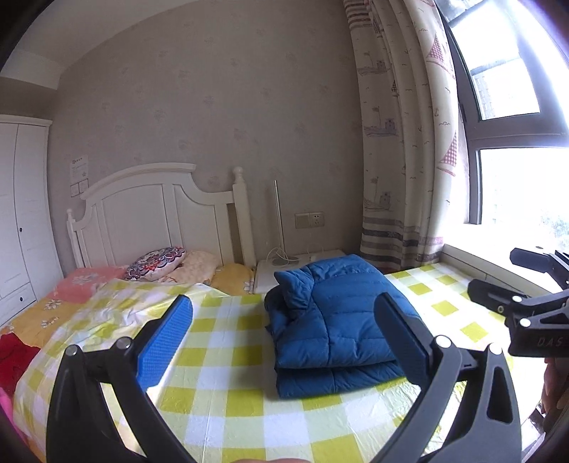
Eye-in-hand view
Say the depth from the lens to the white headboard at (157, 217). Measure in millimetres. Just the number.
1190
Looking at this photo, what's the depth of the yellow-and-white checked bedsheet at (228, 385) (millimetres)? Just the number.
293
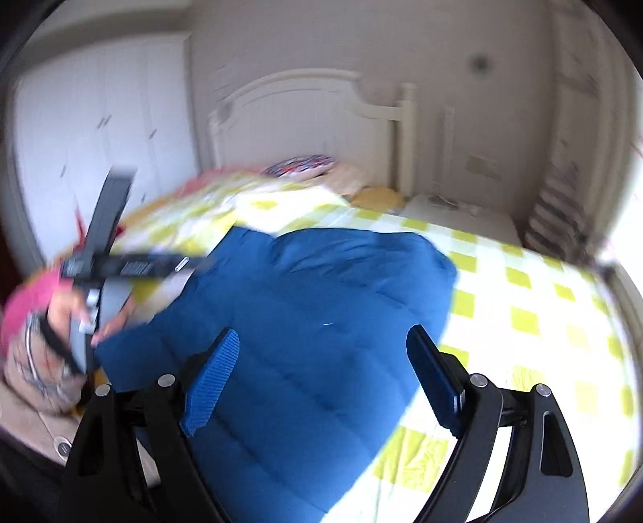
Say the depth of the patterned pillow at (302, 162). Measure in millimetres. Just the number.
1063
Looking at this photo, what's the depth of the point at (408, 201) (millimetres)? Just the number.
1068
